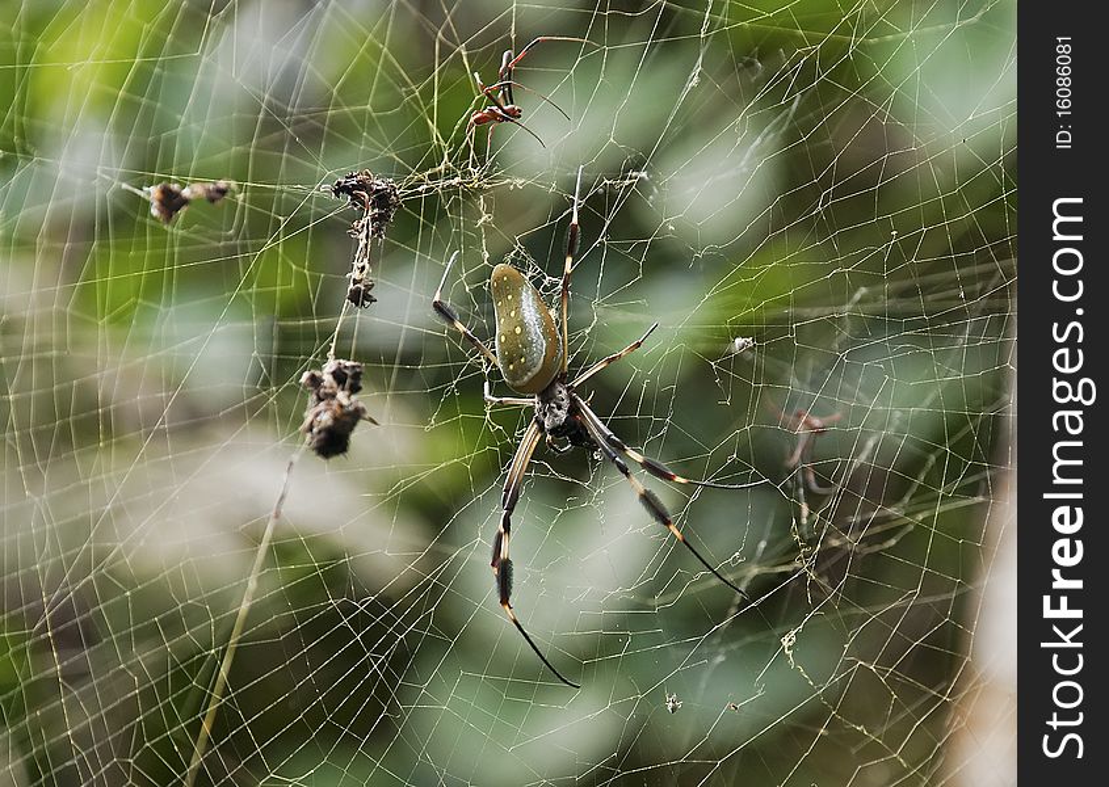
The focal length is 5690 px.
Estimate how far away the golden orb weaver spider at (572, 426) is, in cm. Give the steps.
Opposite edges: (582, 168), (572, 686)
Physical size ≈ 7.9 cm
Size in the image = √((582 − 572)² + (686 − 168)²) = 518 px
Distance from the camera = focal length × physical size / size in the image = 5690 × 7.9 / 518 = 86.8 cm
